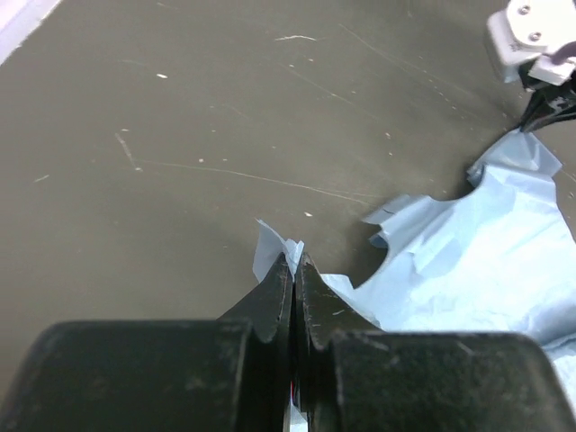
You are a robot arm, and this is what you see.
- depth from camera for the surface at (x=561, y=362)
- Looks like 12.2 inches.
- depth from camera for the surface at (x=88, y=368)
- Looks like 1.2 inches.
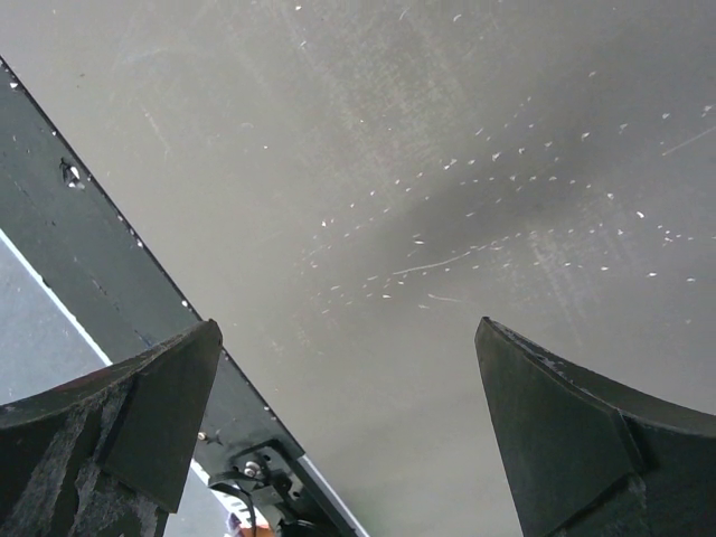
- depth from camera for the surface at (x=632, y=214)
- Looks like 7.9 inches.
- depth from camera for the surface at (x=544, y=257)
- Looks like 8.8 inches.
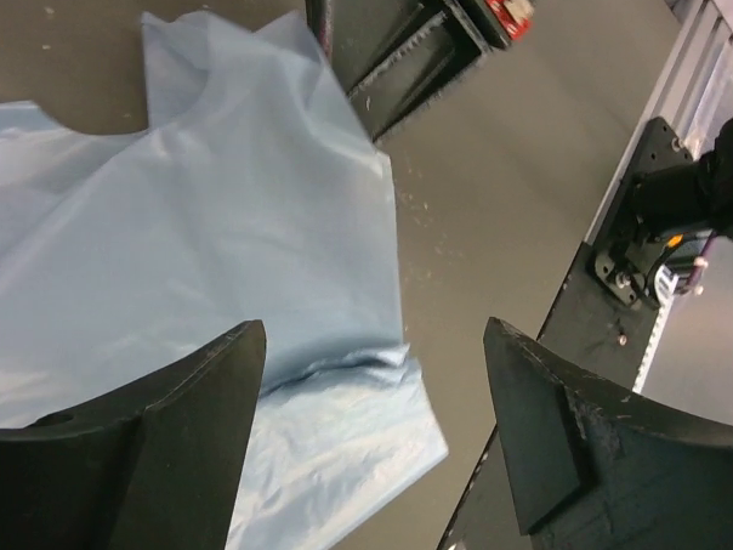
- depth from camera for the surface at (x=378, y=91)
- Looks like 7.1 inches.
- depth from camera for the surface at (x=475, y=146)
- Looks like 14.4 inches.
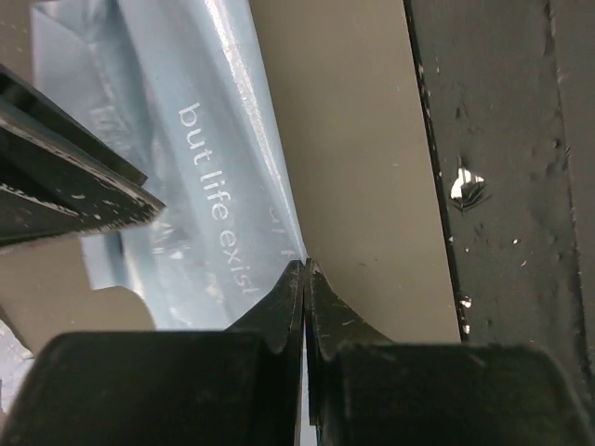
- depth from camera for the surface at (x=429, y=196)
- Looks like 8.0 inches.
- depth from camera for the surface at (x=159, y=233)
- Looks like 9.5 inches.
